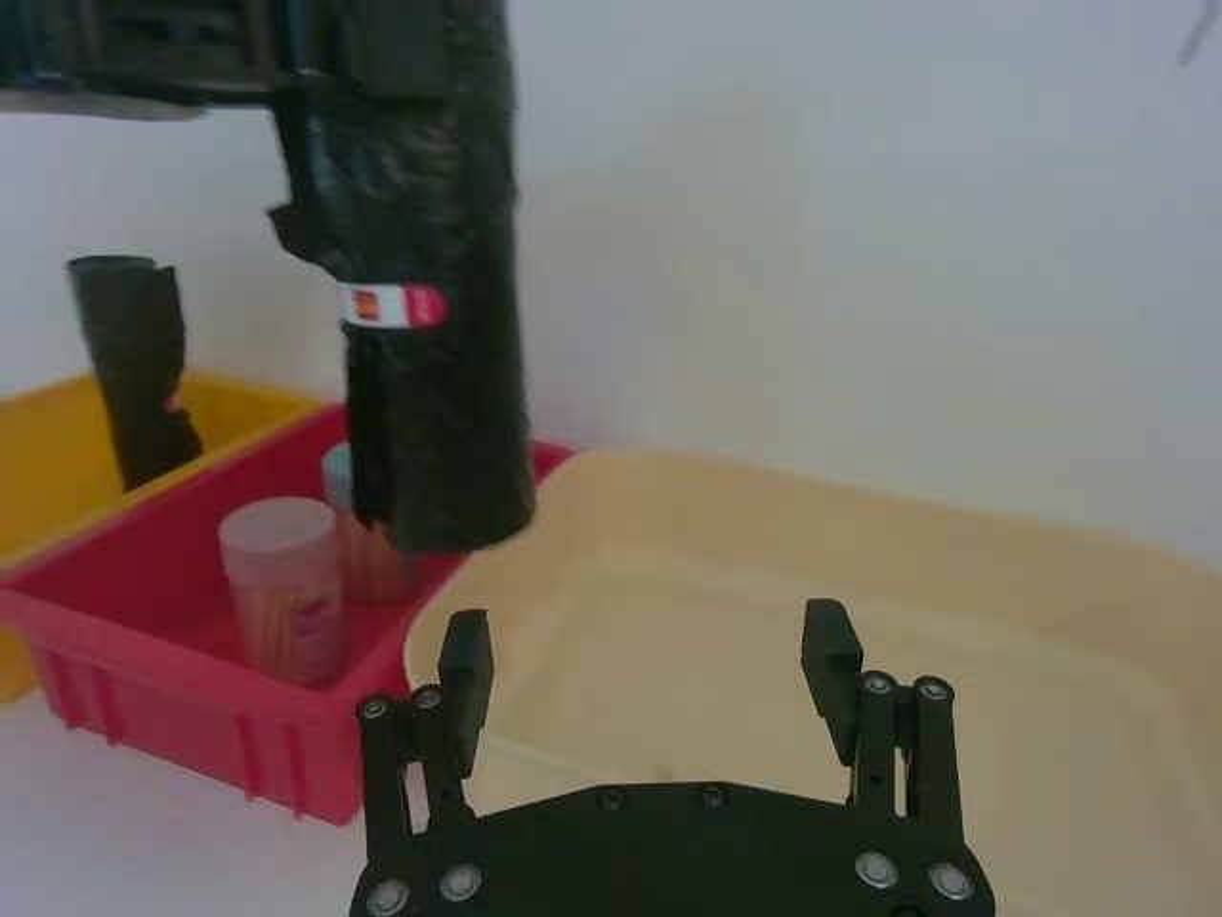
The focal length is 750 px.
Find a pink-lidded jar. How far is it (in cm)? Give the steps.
Position in the image: (277, 543)
Endpoints: (236, 597), (340, 585)
Size in the image = sqrt((340 - 236)^2 + (597 - 585)^2) = 105 px
Actual size: about 4.4 cm
Depth = focal length * actual size / size in the image = 750 * 4.4 / 105 = 31.4 cm
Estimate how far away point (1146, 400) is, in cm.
32.6
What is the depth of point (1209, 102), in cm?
27.8
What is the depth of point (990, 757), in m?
0.32
